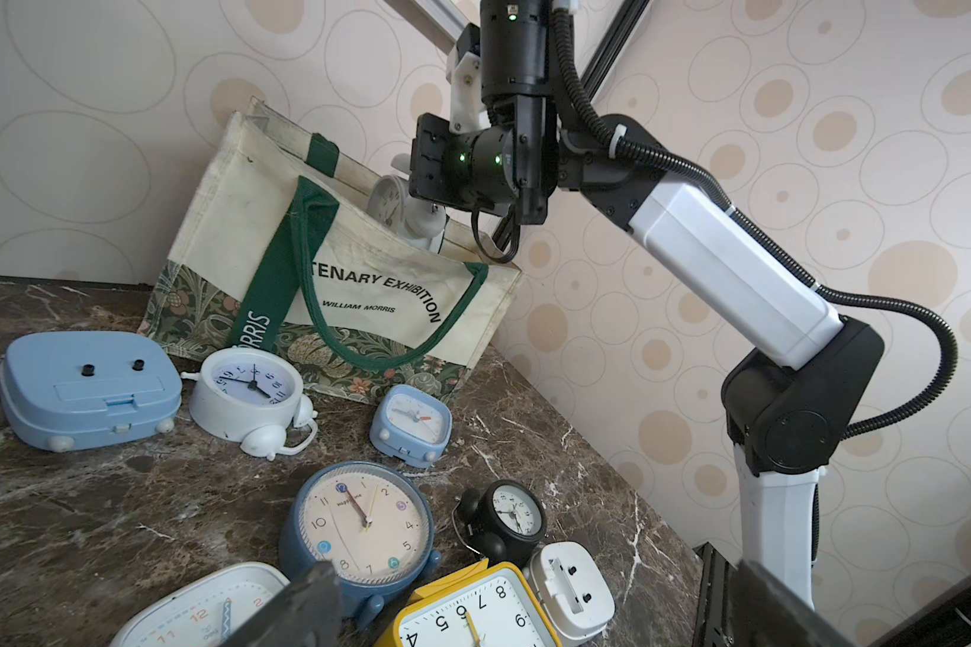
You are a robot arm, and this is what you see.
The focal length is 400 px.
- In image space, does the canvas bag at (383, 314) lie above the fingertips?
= yes
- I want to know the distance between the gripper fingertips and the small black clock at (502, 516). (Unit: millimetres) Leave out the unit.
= 375
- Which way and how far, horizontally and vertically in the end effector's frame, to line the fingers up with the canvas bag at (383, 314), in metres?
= 0.174 left / 0.080 down
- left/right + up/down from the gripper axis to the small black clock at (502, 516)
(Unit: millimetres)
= 37 left / 267 down
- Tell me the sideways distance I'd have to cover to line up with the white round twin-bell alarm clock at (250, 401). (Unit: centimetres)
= 27.4 left
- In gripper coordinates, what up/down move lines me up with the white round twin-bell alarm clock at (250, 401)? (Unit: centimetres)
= 12.1 down
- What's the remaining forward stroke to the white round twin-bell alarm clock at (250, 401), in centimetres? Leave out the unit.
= 26.0
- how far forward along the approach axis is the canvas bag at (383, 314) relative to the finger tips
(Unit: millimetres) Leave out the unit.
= 366
